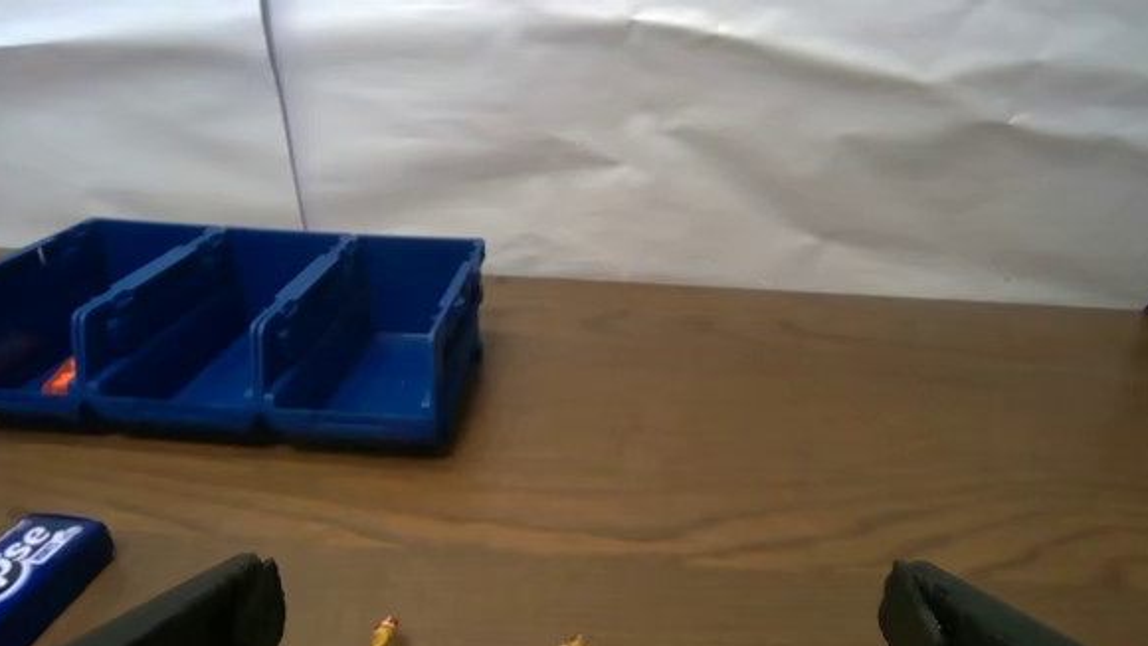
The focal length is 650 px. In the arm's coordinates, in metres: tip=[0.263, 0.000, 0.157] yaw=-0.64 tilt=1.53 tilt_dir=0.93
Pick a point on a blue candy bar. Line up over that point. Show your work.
Blue candy bar: pixel (48, 555)
Spot straight below the gripper: below the image
Gap right in the image ≈ -0.227 m
Gap up in the image ≈ 0.118 m
Image right, in the arm's axes = (cos(yaw), sin(yaw)) = (cos(-0.64), sin(-0.64)) = (0.802, -0.597)
Image up, in the arm's axes = (-sin(yaw), cos(yaw)) = (0.597, 0.802)
Move = gap right * image right + gap up * image up = -0.227 * (0.802, -0.597) + 0.118 * (0.597, 0.802) = (-0.112, 0.230) m
Goal = tip + move = (0.263, 0.000) + (-0.112, 0.230) = (0.151, 0.230) m
Distance to move = sqrt((-0.112)^2 + 0.230^2) = 0.256 m
Already lined up (within 0.02 m)? 0.256 >= 0.02, so no
